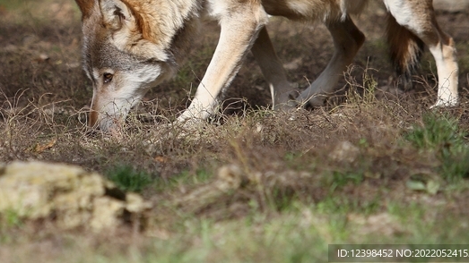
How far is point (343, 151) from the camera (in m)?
8.742
